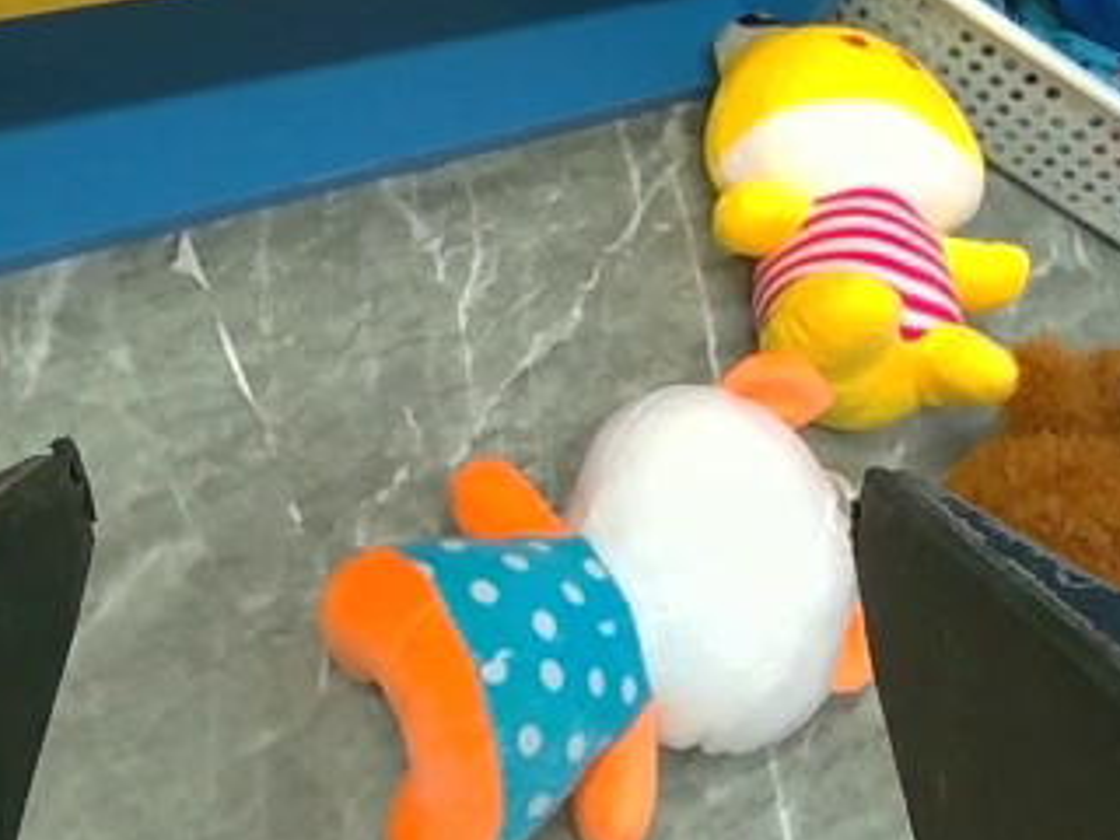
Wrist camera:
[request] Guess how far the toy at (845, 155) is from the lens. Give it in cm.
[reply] Depth: 54.6 cm.
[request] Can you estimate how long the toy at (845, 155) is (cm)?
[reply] Approximately 17.1 cm.
